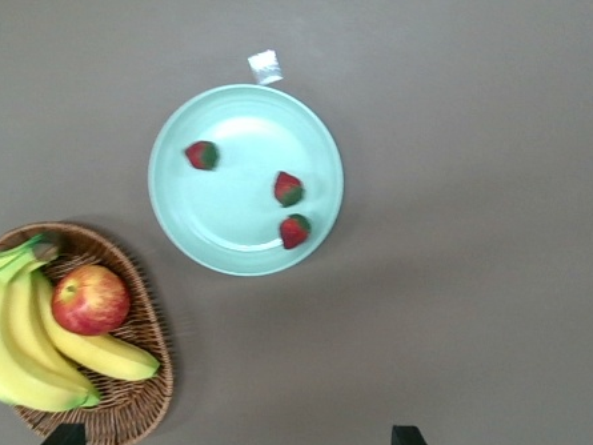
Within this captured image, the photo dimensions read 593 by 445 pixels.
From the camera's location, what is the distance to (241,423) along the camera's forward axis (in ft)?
2.01

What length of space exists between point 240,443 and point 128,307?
216 millimetres

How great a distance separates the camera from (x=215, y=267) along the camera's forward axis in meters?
0.56

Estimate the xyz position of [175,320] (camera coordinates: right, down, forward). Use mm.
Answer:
(-141, 113, 588)

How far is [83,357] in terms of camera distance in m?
0.57

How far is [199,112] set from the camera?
530mm

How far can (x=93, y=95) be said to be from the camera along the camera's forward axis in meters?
0.54

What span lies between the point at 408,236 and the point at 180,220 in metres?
0.25

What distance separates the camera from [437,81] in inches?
20.84

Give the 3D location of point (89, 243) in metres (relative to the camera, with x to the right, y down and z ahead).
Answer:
(-0.230, 0.023, 0.562)

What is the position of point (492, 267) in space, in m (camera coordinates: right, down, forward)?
(0.211, 0.049, 0.566)

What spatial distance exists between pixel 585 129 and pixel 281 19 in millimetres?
326

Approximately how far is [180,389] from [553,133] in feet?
1.63

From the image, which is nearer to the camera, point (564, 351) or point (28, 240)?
point (28, 240)

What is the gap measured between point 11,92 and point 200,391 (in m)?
0.40

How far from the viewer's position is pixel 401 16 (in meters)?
0.52

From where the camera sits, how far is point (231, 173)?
1.797ft

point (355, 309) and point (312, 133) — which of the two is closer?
point (312, 133)

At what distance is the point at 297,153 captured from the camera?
0.54m

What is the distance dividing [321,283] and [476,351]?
0.19 m

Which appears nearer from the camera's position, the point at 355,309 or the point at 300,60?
the point at 300,60
